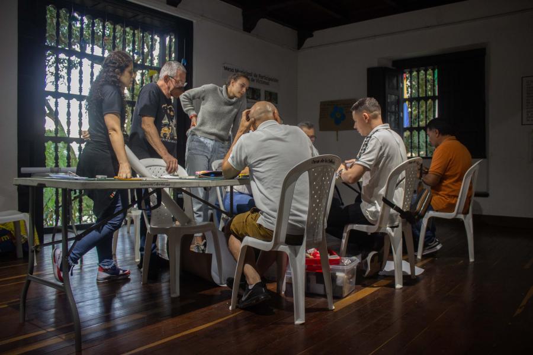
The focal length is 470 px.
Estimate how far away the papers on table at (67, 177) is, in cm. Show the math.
Edges: (49, 175), (88, 179)
Physical size ≈ 20.6 cm
Apparent size = √((88 - 49)² + (179 - 175)²) = 39 px
Depth = focal length · physical size / apparent size = 470 · 20.6 / 39 = 248.3 cm
